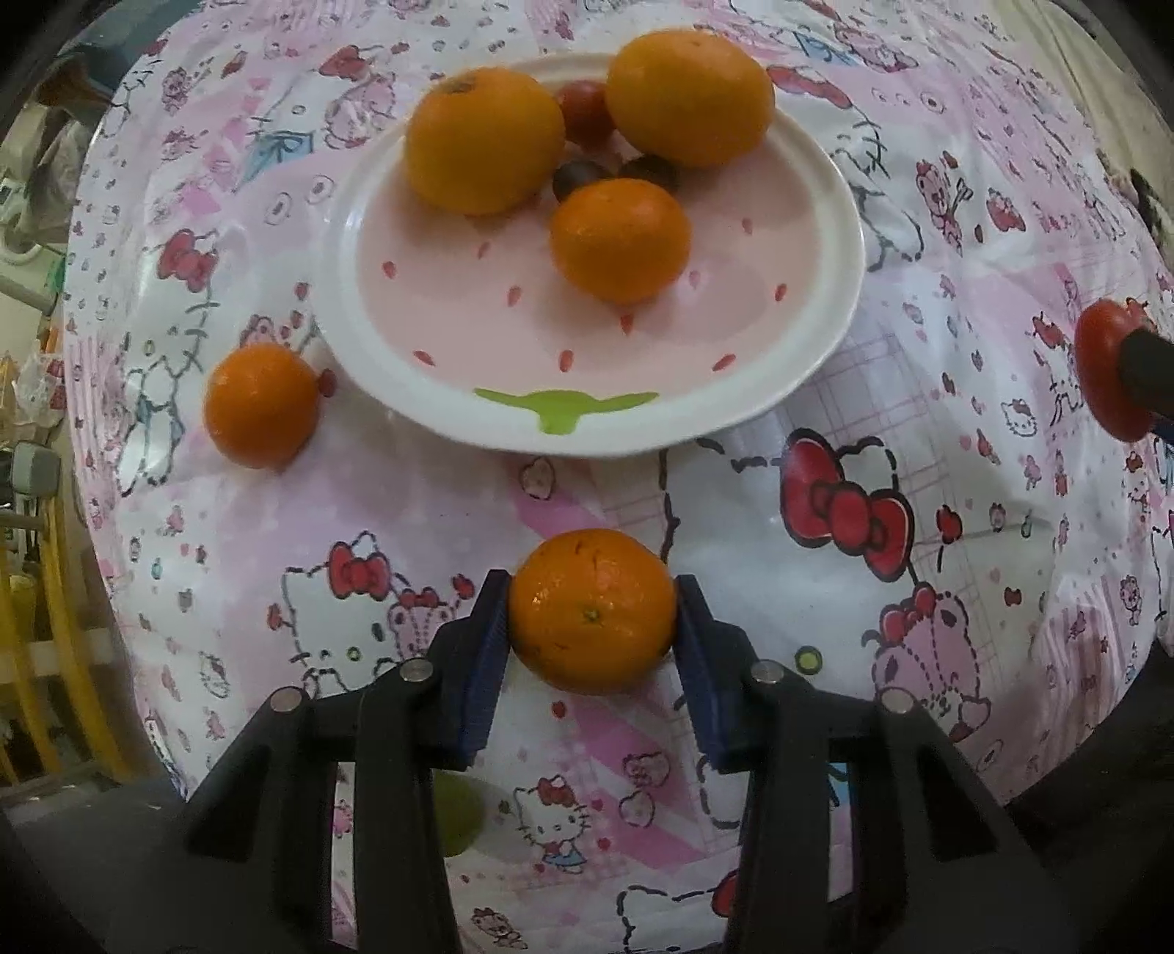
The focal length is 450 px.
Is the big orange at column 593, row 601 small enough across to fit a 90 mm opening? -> yes
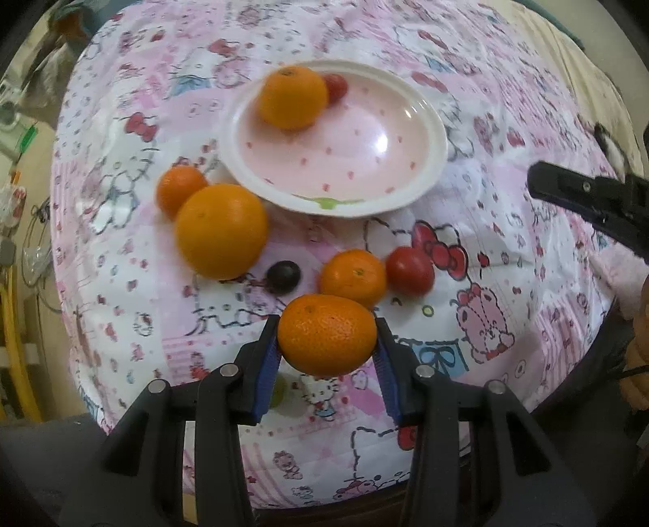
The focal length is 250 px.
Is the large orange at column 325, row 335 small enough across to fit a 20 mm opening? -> no
